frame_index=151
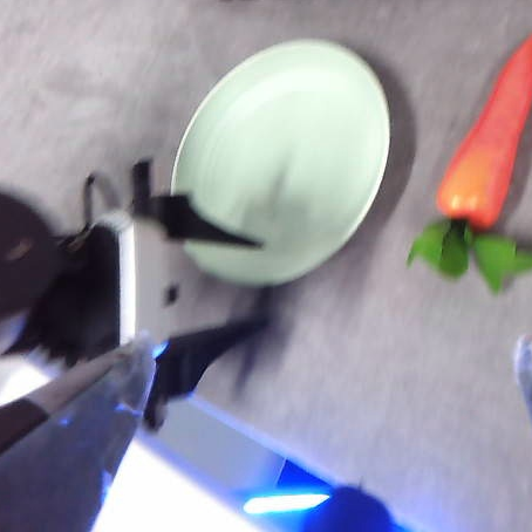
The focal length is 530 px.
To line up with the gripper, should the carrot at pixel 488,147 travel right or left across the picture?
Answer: Left.
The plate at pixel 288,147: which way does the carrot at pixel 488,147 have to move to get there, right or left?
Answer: Left.
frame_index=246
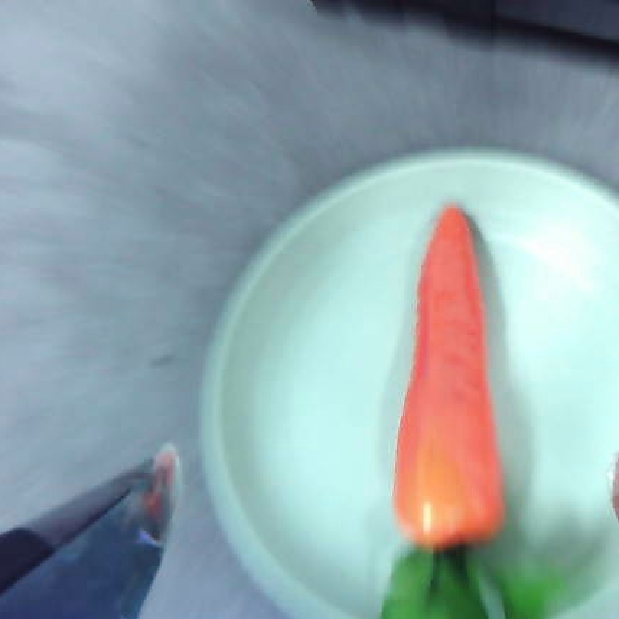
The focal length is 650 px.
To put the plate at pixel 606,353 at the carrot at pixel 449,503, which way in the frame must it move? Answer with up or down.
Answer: Down.
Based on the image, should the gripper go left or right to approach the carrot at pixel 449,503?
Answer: Right.
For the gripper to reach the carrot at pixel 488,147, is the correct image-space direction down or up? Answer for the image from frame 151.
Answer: Up.
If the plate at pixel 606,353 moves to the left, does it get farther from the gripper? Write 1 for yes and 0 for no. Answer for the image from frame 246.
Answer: 0
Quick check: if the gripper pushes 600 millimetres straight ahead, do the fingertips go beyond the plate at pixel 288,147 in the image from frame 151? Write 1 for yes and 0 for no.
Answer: 1
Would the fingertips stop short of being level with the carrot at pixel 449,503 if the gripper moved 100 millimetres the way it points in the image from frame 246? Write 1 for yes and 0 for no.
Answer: 0
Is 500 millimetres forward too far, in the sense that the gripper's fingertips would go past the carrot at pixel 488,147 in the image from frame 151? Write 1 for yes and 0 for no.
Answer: 1
